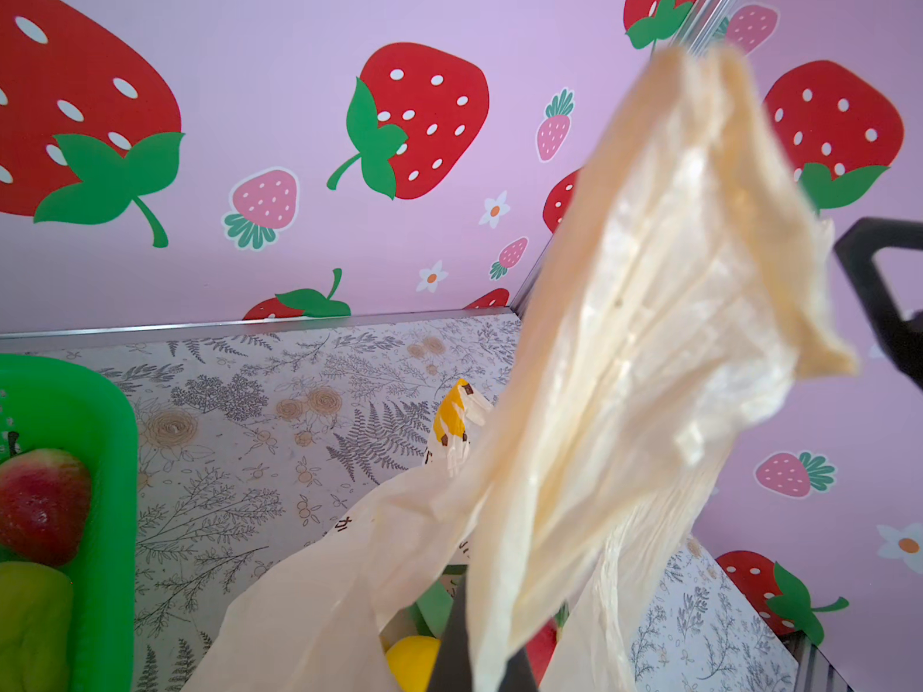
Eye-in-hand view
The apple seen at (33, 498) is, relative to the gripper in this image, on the left.
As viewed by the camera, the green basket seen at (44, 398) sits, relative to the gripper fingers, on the left.
